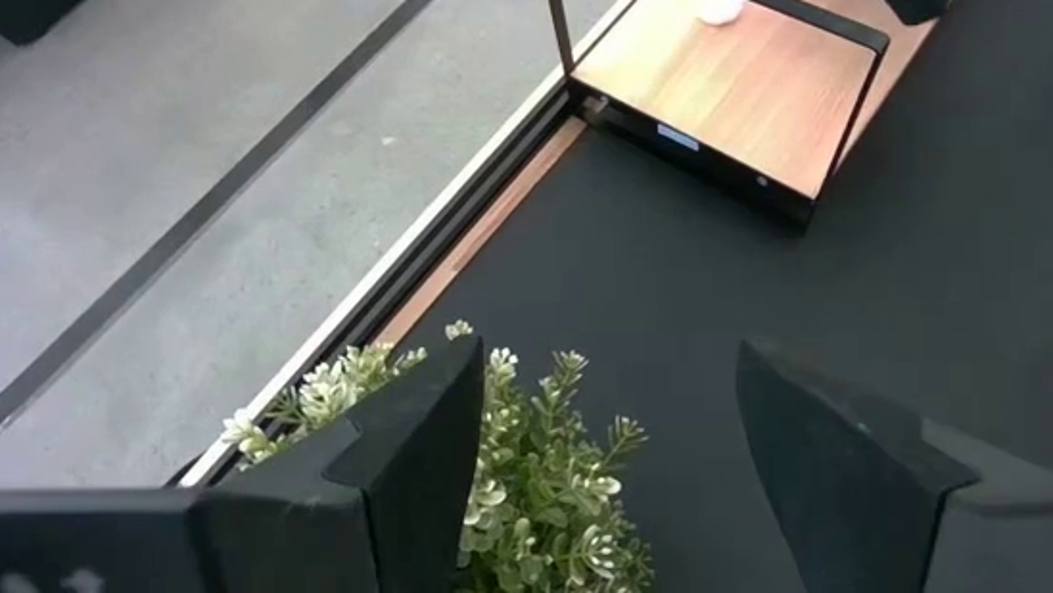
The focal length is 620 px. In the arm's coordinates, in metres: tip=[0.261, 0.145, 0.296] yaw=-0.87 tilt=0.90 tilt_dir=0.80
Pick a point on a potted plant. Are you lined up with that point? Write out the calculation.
Potted plant: pixel (547, 532)
Going straight down, the gripper lands at: (642, 547)
Gap right in the picture ≈ -0.032 m
Gap up in the picture ≈ -0.011 m, after correcting for the viewing angle (in raw pixels, the point is above the landing spot)
Picture right, in the arm's axes = (cos(yaw), sin(yaw)) = (cos(-0.87), sin(-0.87)) = (0.645, -0.764)
Picture up, in the arm's axes = (-sin(yaw), cos(yaw)) = (0.764, 0.645)
Move = gap right · picture right + gap up · picture up = -0.032 · (0.645, -0.764) + (-0.011) · (0.764, 0.645) = (-0.029, 0.017) m
Goal = tip + move = (0.261, 0.145) + (-0.029, 0.017) = (0.232, 0.162) m
Length of the move = √((-0.029)² + 0.017²) = 0.034 m
Lined up (within 0.02 m)? 0.034 ≥ 0.02, so no
